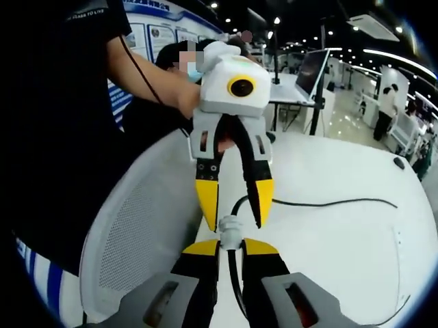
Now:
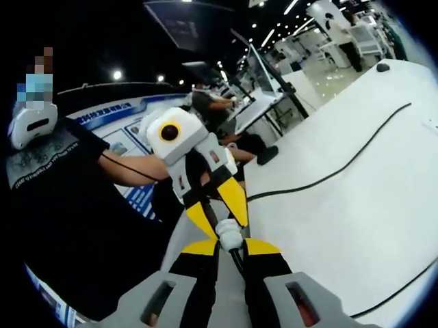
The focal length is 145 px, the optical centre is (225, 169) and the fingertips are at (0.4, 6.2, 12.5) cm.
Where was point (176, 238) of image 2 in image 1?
[138, 170]
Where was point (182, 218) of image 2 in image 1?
[152, 150]
